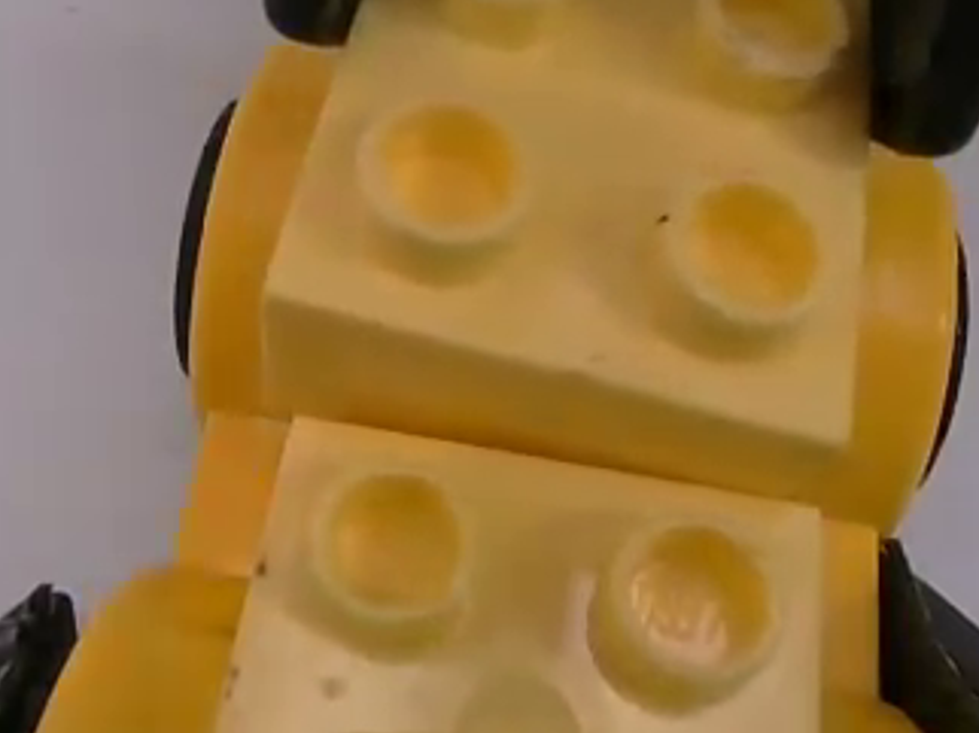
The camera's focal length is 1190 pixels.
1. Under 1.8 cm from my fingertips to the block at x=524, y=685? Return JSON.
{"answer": false}
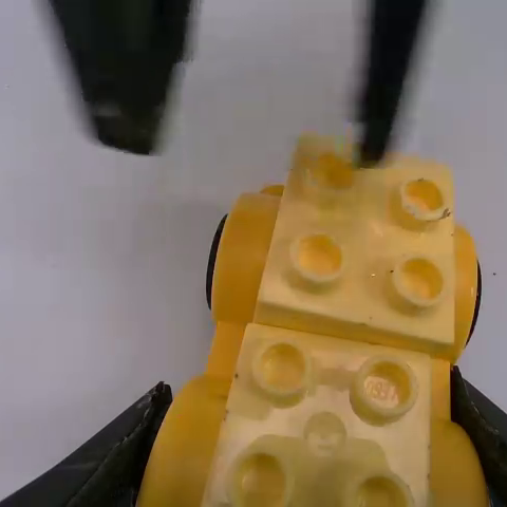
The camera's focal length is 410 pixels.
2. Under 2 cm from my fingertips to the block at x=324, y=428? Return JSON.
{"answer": false}
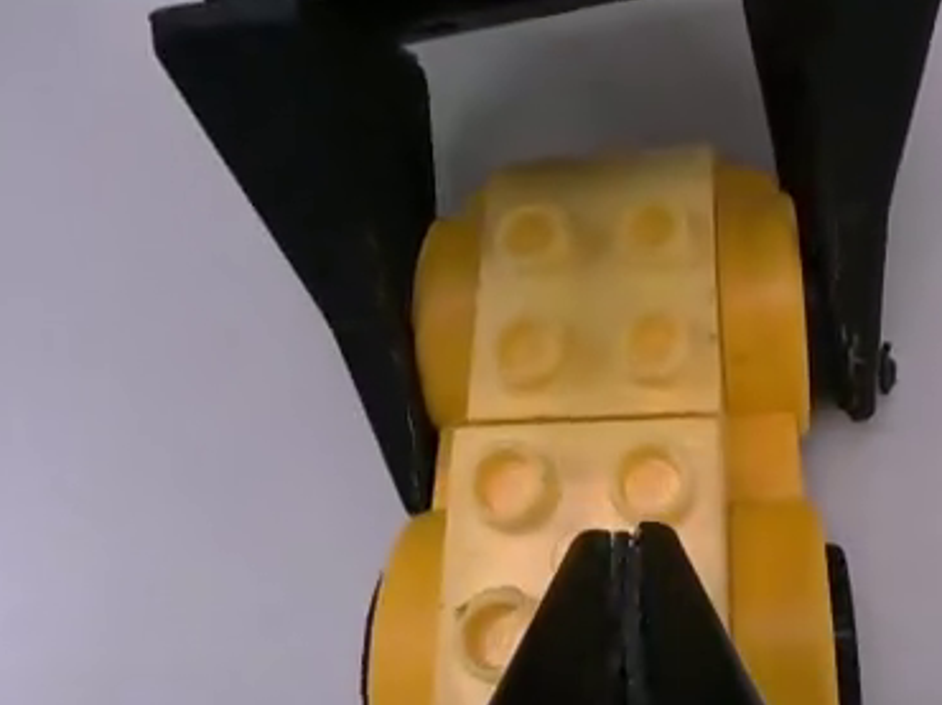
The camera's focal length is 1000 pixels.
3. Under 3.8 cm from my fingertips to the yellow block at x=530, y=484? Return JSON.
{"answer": true}
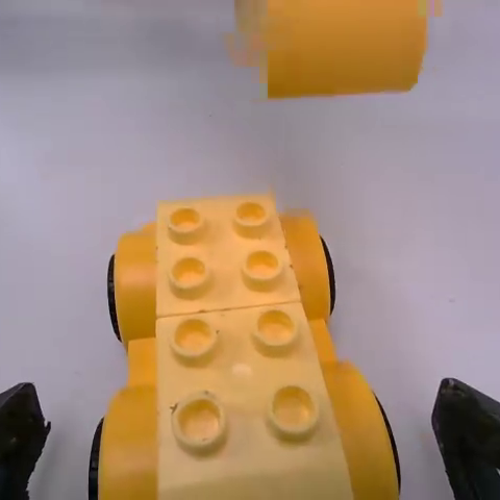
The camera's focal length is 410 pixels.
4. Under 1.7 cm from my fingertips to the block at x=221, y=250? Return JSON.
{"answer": false}
